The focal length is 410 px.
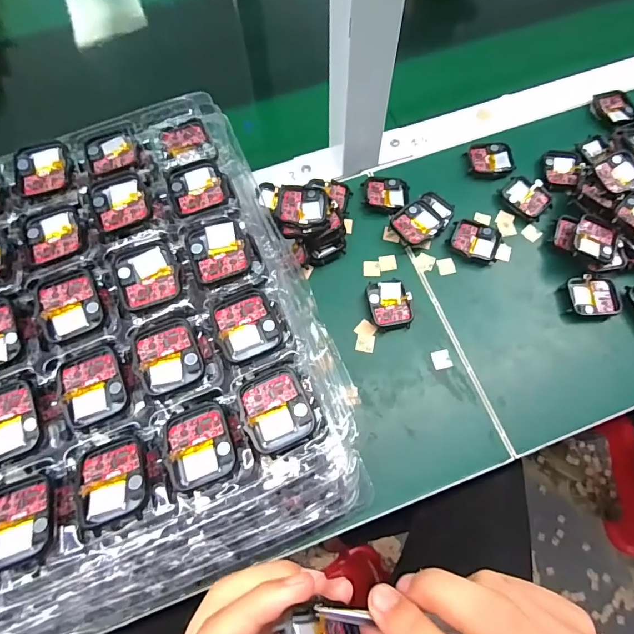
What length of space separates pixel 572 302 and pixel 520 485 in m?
0.319

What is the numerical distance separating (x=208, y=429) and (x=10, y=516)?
11.3 cm

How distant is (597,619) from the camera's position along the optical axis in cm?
90.2

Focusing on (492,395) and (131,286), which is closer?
(131,286)

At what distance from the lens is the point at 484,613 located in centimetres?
15.7

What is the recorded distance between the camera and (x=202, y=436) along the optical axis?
0.768 feet

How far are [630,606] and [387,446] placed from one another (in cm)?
102.9

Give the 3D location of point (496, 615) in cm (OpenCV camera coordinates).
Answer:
(6.9, 11.4, 15.5)

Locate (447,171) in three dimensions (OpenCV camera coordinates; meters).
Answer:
(0.134, -0.150, 0.424)

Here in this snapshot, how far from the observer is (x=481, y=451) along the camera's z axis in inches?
12.87

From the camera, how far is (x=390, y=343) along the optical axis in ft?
1.184

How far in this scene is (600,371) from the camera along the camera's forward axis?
0.350m

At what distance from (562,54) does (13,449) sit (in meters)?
0.661

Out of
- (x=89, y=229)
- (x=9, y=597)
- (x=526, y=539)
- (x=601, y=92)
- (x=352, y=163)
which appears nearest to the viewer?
(x=9, y=597)

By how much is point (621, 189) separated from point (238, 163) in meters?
0.343

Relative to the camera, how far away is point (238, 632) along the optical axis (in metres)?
0.164

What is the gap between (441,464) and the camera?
1.065 ft

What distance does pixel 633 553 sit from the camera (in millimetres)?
944

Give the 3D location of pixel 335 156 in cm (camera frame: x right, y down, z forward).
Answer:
(1.9, -16.5, 42.5)

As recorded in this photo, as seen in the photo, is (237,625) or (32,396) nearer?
(237,625)

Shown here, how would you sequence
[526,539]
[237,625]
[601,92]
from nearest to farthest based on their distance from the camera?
[237,625] → [601,92] → [526,539]

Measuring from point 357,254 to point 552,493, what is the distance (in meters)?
0.938

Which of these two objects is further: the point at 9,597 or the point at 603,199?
the point at 603,199
